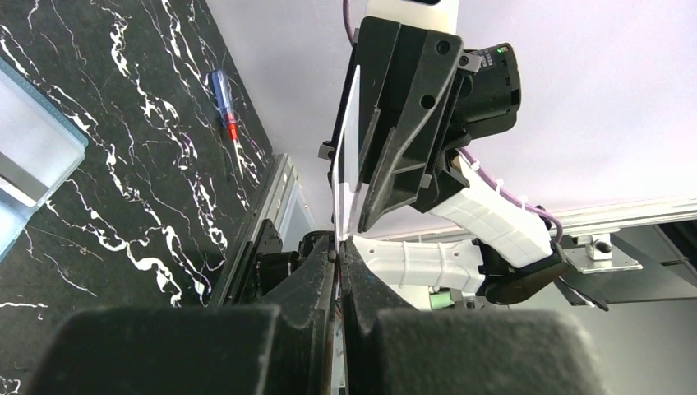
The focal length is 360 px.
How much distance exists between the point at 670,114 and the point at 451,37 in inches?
26.50

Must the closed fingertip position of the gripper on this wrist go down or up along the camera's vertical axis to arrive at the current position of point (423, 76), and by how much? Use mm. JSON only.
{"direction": "up", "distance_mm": 87}

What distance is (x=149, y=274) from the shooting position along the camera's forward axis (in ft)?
1.15

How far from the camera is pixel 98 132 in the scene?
317 mm

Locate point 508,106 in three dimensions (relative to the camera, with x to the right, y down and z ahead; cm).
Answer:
(13.4, -7.6, 28.5)

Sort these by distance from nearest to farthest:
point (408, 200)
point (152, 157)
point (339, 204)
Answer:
point (339, 204) < point (408, 200) < point (152, 157)

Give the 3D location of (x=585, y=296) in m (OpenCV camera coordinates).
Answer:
(0.495, 0.194, 0.715)

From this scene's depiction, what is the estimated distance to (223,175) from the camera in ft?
1.68

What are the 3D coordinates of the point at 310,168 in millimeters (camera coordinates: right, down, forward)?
(-69, -71, 778)

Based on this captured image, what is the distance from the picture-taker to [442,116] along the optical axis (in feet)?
0.78

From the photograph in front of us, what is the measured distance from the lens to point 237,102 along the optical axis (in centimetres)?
59.0

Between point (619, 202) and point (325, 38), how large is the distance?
0.72 m

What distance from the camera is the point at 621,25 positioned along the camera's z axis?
53.0 cm

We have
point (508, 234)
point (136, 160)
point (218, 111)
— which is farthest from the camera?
point (218, 111)

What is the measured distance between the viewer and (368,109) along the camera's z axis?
19.4cm

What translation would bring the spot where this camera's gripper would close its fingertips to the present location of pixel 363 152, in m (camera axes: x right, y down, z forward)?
(0.013, -0.042, 0.033)

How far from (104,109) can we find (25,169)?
111 mm

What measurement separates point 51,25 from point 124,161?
0.12 metres

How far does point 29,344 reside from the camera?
23.9cm

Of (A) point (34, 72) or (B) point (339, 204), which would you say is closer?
(B) point (339, 204)

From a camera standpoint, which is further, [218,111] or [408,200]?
[218,111]

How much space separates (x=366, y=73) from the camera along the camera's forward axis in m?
0.20

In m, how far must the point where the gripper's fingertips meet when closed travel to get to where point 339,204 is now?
0.03

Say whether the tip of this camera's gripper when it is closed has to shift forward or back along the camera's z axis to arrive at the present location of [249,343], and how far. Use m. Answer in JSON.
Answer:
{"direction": "back", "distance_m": 0.118}

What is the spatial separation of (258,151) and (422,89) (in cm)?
48.0

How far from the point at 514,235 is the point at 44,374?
1.479 ft

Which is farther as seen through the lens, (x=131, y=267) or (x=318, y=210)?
(x=318, y=210)
